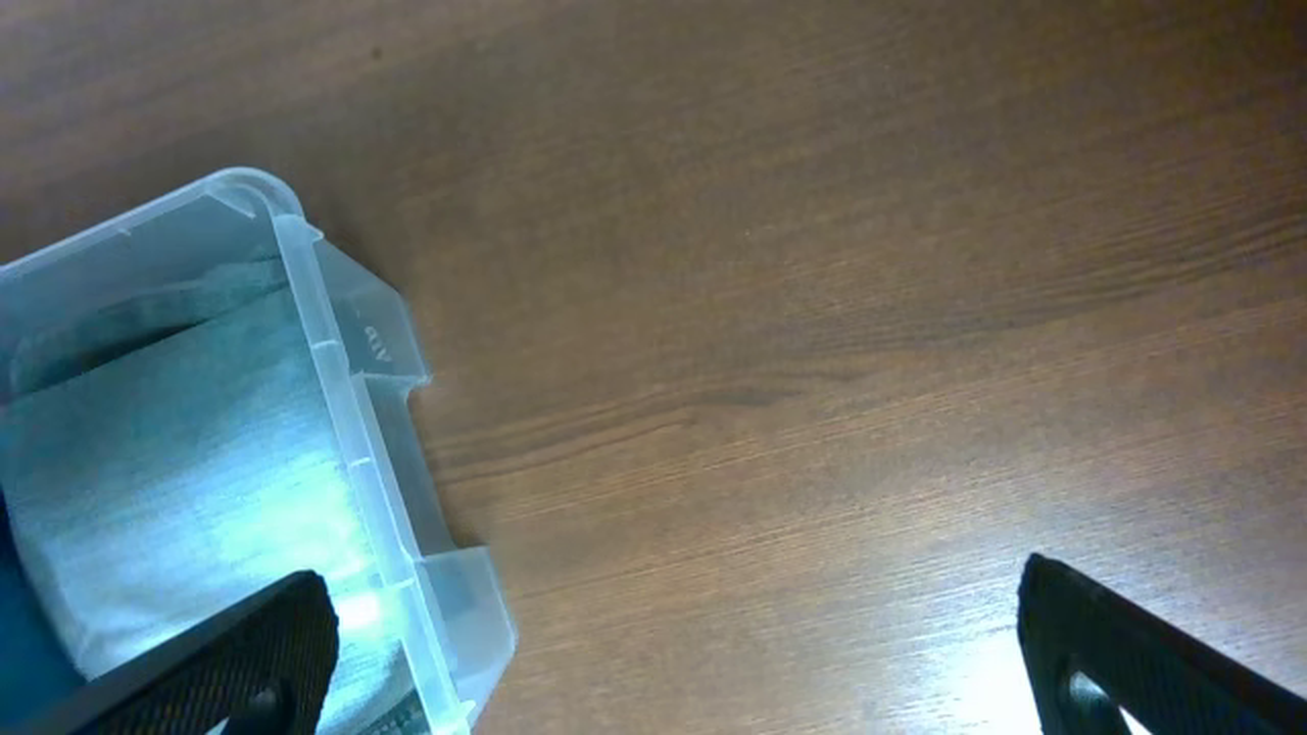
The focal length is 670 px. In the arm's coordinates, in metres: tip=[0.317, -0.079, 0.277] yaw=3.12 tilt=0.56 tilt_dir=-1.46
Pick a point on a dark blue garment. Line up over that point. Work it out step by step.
Dark blue garment: pixel (37, 674)
Spot straight below the gripper: (693, 489)
Error right in the image ≈ -0.334 m
Error up in the image ≈ -0.092 m
Image right, in the arm's axes = (cos(yaw), sin(yaw)) = (cos(3.12), sin(3.12)) = (-1.000, 0.022)
Image up, in the arm's axes = (-sin(yaw), cos(yaw)) = (-0.022, -1.000)
Move = error right × image right + error up × image up = -0.334 × (-1.000, 0.022) + (-0.092) × (-0.022, -1.000) = (0.336, 0.085) m
New position = tip + move = (0.317, -0.079) + (0.336, 0.085) = (0.653, 0.006) m
Distance to move = √(0.336² + 0.085²) = 0.347 m
Lined up to begin with (within 0.02 m)? 0.347 ≥ 0.02, so no
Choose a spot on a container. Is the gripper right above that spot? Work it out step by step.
Container: pixel (229, 217)
Spot straight below the gripper: (693, 489)
Error right in the image ≈ -0.209 m
Error up in the image ≈ 0.129 m
Image right, in the arm's axes = (cos(yaw), sin(yaw)) = (cos(3.12), sin(3.12)) = (-1.000, 0.022)
Image up, in the arm's axes = (-sin(yaw), cos(yaw)) = (-0.022, -1.000)
Move = error right × image right + error up × image up = -0.209 × (-1.000, 0.022) + 0.129 × (-0.022, -1.000) = (0.206, -0.134) m
New position = tip + move = (0.317, -0.079) + (0.206, -0.134) = (0.523, -0.213) m
Distance to move = √(0.206² + (-0.134)²) = 0.246 m
Lined up (within 0.02 m)? 0.246 ≥ 0.02, so no
